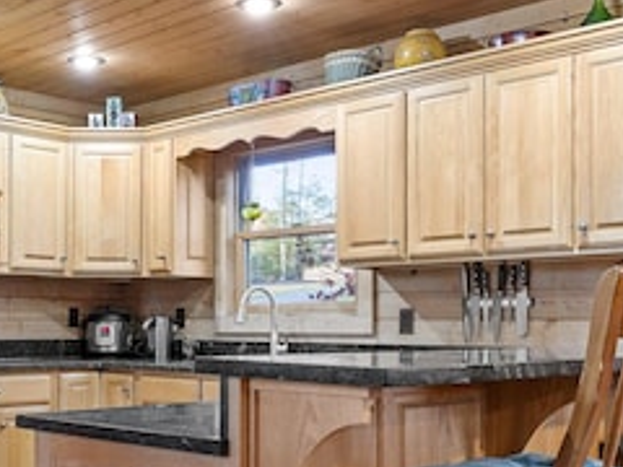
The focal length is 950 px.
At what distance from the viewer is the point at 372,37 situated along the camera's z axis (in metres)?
4.55

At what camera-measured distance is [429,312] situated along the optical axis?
431 cm

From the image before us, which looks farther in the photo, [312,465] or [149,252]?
[149,252]

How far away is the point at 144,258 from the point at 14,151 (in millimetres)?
883

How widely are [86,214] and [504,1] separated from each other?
2.36 meters

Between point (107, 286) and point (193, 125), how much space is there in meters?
1.24

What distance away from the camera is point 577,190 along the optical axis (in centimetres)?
360

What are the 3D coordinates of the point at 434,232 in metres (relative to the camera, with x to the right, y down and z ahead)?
(0.49, 0.00, 3.96)

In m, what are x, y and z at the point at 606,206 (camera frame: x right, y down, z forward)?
(1.02, -0.08, 3.53)

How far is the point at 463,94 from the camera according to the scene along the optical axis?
12.9 feet

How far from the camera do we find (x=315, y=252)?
16.0ft

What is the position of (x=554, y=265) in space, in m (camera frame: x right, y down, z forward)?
(0.95, 0.14, 3.95)

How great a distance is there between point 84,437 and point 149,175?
134 inches

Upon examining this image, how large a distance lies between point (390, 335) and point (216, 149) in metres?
1.35

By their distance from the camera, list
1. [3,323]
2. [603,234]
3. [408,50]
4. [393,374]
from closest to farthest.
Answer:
[393,374] < [603,234] < [408,50] < [3,323]

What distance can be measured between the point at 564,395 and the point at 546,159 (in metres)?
1.50

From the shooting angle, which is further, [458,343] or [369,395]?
[458,343]

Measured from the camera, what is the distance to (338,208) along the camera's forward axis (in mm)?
4275

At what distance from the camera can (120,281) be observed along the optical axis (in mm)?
5644

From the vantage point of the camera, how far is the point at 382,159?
4146 mm

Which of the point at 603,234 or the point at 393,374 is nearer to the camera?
the point at 393,374

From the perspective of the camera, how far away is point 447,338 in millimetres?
4214

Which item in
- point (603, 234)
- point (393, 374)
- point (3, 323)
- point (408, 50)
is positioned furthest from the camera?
point (3, 323)
